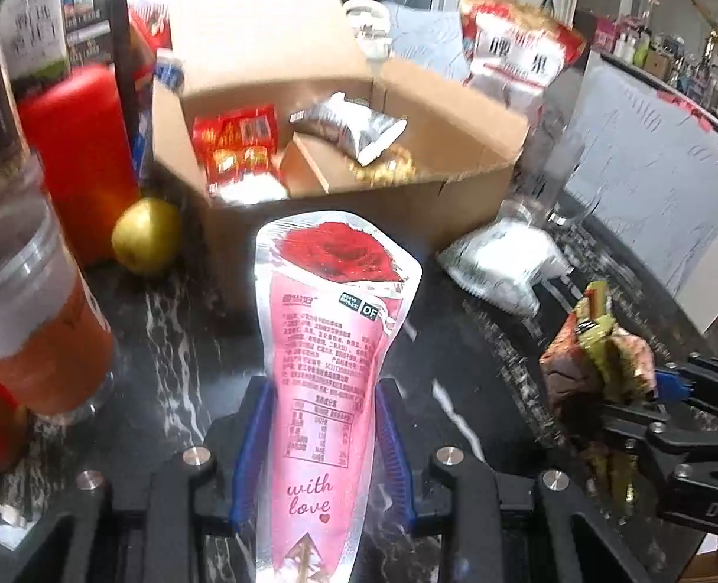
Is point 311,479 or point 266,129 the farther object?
point 266,129

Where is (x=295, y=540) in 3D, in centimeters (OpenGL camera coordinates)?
(-1.8, -7.8, -9.3)

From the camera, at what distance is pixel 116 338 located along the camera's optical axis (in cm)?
20.1

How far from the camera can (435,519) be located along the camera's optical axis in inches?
2.61

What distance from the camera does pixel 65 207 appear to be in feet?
0.618

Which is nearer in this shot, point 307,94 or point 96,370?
point 96,370

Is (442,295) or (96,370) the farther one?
(442,295)

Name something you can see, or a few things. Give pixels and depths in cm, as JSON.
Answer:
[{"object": "yellow fruit", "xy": [145, 243], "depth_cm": 21.4}, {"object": "red canister", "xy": [77, 154], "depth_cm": 17.7}, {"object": "pink rose-printed pouch", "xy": [330, 343], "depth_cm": 12.7}, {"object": "open cardboard box", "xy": [356, 189], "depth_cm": 19.6}, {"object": "cereal bag", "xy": [593, 355], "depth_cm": 11.5}, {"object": "black marble table", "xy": [178, 343], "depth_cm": 20.9}]

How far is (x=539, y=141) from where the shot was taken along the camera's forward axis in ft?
0.875

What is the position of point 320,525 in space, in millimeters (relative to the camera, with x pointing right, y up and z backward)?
(-10, -74, -97)

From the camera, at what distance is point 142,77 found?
27.9cm

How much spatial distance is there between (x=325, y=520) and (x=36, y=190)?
23.0 centimetres

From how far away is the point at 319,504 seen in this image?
0.100 metres

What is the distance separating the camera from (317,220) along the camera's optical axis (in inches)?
6.11

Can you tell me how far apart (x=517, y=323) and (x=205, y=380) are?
0.732 ft

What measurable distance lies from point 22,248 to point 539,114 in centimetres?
52.3

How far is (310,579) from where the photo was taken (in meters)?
0.086

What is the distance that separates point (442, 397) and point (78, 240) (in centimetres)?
28.0
